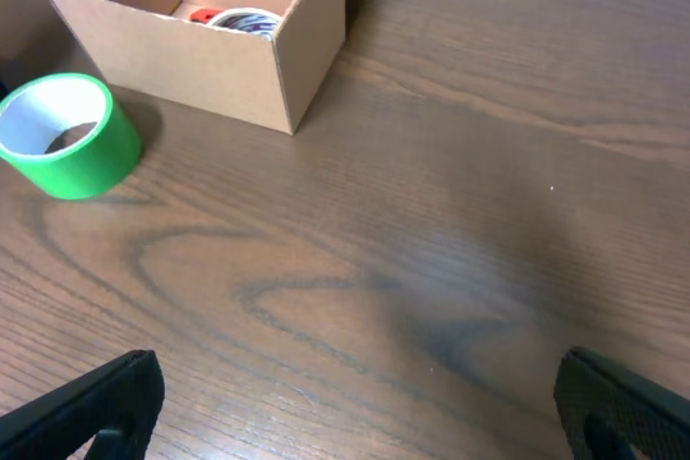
If I'm the end effector, what's the offset to the green roll located at (63, 101) from my fingertips (m)?
Left 0.243 m; up 0.026 m; forward 0.277 m
